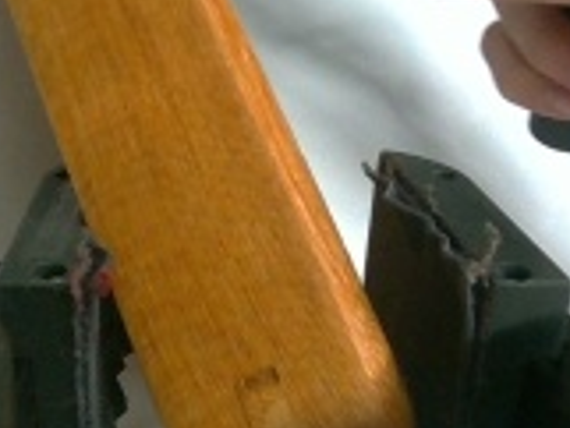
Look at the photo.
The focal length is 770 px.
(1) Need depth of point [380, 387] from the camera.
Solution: Approx. 8.2 centimeters
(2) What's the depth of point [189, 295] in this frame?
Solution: Approx. 8.3 centimeters
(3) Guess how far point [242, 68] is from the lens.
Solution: Approx. 8.9 centimeters
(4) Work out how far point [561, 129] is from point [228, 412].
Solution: Approx. 17.7 centimeters
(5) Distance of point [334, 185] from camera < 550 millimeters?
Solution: Yes
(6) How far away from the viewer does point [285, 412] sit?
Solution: Approx. 8.1 centimeters
